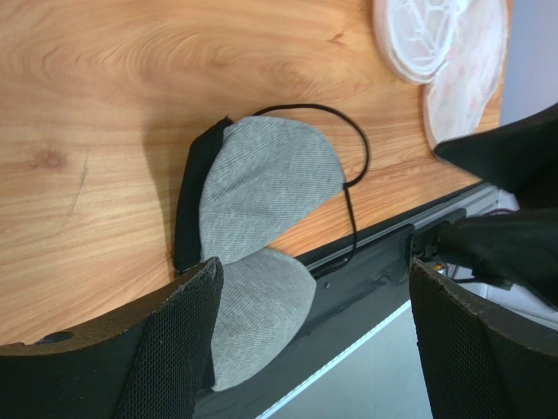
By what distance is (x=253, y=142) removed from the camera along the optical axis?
9.70 inches

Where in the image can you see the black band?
(190,203)

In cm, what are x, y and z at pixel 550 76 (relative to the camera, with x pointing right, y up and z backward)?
(50.8, 24.9, -65.5)

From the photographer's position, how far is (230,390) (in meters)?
0.337

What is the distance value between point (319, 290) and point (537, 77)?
62.2 cm

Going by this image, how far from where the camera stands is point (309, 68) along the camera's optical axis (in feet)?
1.109

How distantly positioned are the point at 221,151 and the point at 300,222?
14.8 centimetres

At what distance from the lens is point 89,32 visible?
0.221 meters

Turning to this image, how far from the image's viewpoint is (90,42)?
22.3 centimetres

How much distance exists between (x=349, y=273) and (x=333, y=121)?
6.95 inches

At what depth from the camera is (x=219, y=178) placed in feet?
0.816

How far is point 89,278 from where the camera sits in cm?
24.6

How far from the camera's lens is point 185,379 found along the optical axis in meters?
0.108

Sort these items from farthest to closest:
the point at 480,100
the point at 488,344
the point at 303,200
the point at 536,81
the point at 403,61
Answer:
1. the point at 536,81
2. the point at 480,100
3. the point at 403,61
4. the point at 303,200
5. the point at 488,344

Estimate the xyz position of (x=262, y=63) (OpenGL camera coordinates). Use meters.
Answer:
(-0.012, 0.116, -0.303)

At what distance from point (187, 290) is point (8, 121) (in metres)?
0.162

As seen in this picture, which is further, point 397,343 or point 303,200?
point 397,343

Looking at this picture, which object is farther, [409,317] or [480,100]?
[480,100]
